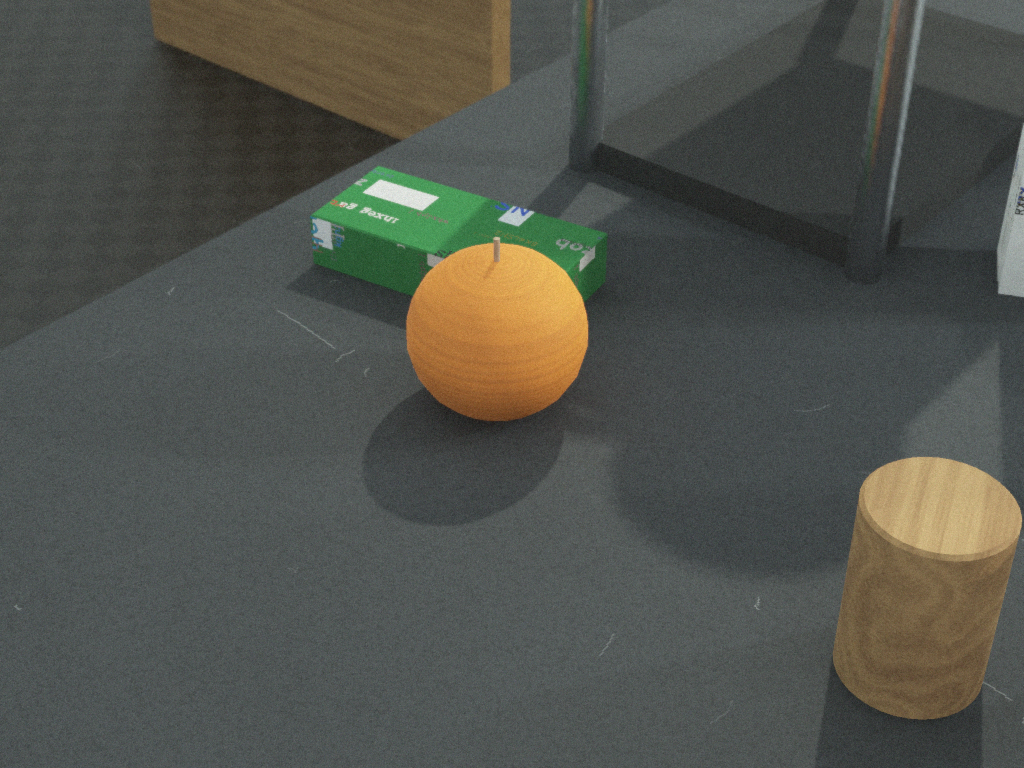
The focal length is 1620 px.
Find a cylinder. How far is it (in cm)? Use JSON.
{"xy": [924, 586], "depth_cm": 50.5}
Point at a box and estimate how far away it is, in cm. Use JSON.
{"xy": [435, 224], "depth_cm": 74.8}
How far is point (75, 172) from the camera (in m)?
2.430
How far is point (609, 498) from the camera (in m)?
0.633
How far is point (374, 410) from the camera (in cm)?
67.8
